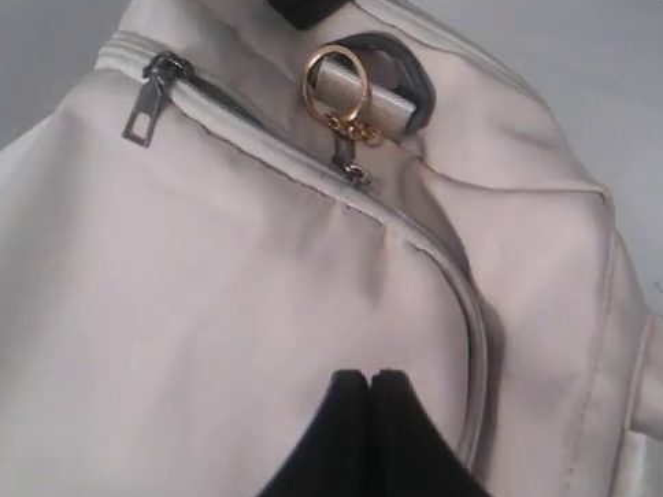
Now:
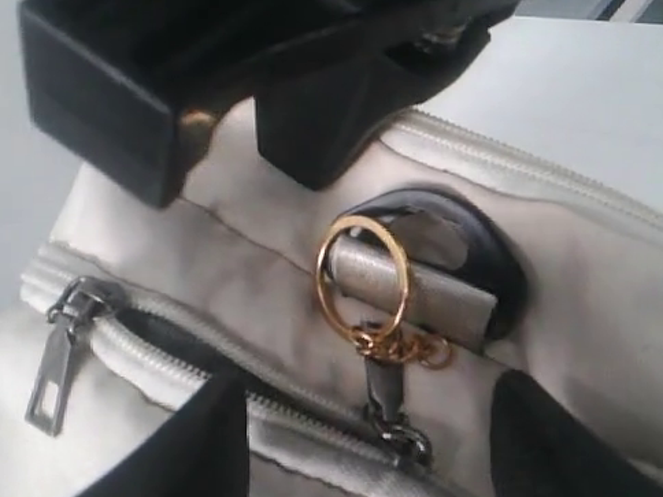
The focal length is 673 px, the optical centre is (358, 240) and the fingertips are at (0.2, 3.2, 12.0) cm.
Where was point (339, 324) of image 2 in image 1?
[315, 114]
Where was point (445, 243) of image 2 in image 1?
[387, 71]
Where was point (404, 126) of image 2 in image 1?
out of view
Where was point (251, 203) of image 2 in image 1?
[258, 29]
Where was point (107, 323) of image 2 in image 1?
[183, 83]
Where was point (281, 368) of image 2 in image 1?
[284, 132]
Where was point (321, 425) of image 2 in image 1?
[312, 159]
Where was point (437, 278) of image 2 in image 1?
[381, 91]
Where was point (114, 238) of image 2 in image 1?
[177, 34]
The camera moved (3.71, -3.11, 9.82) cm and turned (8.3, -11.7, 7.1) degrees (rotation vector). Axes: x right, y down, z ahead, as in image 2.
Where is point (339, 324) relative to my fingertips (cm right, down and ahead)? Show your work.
Same point in image 1: (315, 114)
Lens distortion: small
Without the rotation = (315, 114) rotated by (-8.3, 11.7, -7.1) degrees = (443, 210)
Disparity in y = 210 - 324 = -114 px
Pixels from centre = 210 - 240 = -30 px
Depth = (focal length * move down - pixels from centre * move ahead) / disparity = (673 * (-3.11) - (-30) * 9.82) / (-114) = (-2093.03 - (-294.6)) / (-114) = -1798.43 / (-114) = 15.8 cm
Right of the camera = (x - centre x) * depth / focal length = (339 - 358) * 15.8 / 673 = -0.4 cm
Down from the camera = (y - centre y) * depth / focal length = (324 - 240) * 15.8 / 673 = 2.0 cm
From the fingertips = (right, down, depth) - fingertips = (-0.4, 2.0, 15.8) - (0.2, 3.2, 12.0) = (-0.6, -1.2, 3.8) cm
Would the fingertips close on that exact spot? no
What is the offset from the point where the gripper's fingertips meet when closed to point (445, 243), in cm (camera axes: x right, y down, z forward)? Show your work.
Same point in image 1: (387, 71)
Lens distortion: small
Without the rotation = (387, 71) rotated by (-8.3, 11.7, -7.1) degrees = (510, 158)
Disparity in y = 158 - 243 = -85 px
Pixels from centre = 158 - 240 = -82 px
Depth = (focal length * move down - pixels from centre * move ahead) / disparity = (673 * (-3.11) - (-82) * 9.82) / (-85) = (-2093.03 - (-805.24)) / (-85) = -1287.79 / (-85) = 15.2 cm
Right of the camera = (x - centre x) * depth / focal length = (445 - 358) * 15.2 / 673 = 2.0 cm
Down from the camera = (y - centre y) * depth / focal length = (243 - 240) * 15.2 / 673 = 0.1 cm
From the fingertips = (right, down, depth) - fingertips = (2.0, 0.1, 15.2) - (0.2, 3.2, 12.0) = (1.8, -3.1, 3.2) cm
Would the fingertips close on that exact spot? no
